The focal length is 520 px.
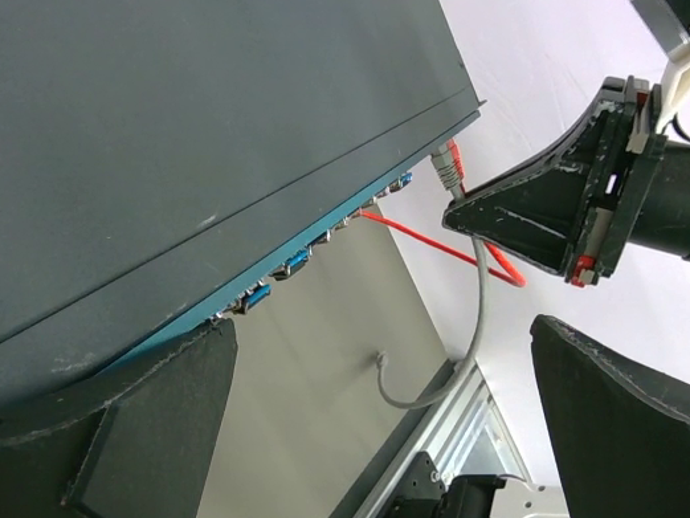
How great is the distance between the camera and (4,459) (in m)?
0.06

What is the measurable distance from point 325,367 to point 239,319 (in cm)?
12.7

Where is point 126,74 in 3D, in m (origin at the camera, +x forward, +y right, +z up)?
(0.134, -0.055, 0.047)

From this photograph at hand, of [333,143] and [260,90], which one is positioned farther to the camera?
[333,143]

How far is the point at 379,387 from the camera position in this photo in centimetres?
65.3

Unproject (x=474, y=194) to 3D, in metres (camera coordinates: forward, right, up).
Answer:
(0.306, 0.078, 0.039)

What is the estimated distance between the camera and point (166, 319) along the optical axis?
0.13 meters

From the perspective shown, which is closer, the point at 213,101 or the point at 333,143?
the point at 213,101

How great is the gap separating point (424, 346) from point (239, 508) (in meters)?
0.37

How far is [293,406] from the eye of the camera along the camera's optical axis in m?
0.54

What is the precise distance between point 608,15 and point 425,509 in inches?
23.53

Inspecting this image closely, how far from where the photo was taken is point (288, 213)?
6.72 inches

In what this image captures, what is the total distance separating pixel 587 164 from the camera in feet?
0.84

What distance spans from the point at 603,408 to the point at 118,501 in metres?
0.09

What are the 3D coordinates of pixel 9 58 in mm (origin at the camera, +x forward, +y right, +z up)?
(113, -70, 42)

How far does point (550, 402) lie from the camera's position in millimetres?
128

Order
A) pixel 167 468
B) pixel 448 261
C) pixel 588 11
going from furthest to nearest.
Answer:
1. pixel 448 261
2. pixel 588 11
3. pixel 167 468

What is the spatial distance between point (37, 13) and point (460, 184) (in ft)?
0.80

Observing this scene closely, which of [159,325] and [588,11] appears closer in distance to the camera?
[159,325]

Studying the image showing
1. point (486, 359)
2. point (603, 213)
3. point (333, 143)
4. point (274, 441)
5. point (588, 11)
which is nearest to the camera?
point (333, 143)

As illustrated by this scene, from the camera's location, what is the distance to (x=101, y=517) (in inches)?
3.30

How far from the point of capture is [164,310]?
127 mm

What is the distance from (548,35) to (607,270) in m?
0.46
